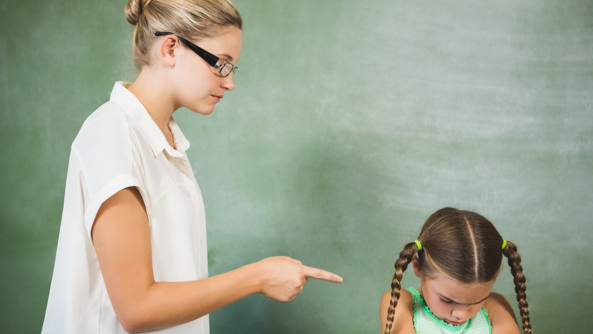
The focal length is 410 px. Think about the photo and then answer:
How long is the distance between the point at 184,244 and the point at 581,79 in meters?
1.61

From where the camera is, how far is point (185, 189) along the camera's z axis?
988 millimetres

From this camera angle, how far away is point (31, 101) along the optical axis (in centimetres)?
182

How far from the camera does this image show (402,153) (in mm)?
1680

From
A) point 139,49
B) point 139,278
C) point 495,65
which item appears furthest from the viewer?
point 495,65

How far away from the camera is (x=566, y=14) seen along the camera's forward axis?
5.23 ft

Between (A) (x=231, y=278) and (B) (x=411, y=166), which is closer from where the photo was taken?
(A) (x=231, y=278)

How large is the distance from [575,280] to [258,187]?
135 cm

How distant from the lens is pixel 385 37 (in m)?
1.67

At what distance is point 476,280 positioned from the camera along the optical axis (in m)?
1.11

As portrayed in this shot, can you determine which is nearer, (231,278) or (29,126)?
(231,278)

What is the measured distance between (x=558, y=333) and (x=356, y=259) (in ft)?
2.87

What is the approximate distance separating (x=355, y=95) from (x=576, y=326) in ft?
4.26

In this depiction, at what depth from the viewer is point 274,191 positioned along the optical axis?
5.76 ft

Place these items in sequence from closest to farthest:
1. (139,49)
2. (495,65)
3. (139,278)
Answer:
1. (139,278)
2. (139,49)
3. (495,65)

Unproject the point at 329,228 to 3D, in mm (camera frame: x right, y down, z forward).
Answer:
(137, 259, 1729)

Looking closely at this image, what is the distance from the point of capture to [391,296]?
1.21 m

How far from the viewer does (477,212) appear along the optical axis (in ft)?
5.48

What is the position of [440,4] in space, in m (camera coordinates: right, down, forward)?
(0.57, -0.64, 1.63)

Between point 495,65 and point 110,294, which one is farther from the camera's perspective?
point 495,65

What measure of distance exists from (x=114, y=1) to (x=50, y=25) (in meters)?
0.30

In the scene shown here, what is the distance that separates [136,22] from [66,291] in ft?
2.10

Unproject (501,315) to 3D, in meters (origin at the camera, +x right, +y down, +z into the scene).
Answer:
(0.64, 0.46, 1.28)
